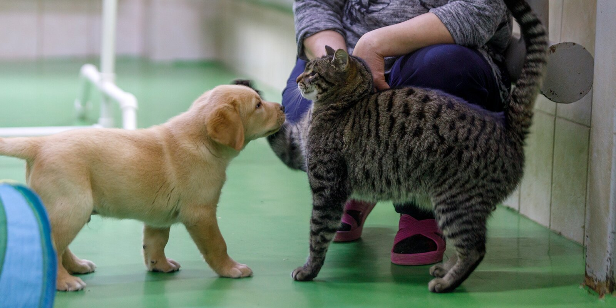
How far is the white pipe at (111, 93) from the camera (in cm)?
360.5
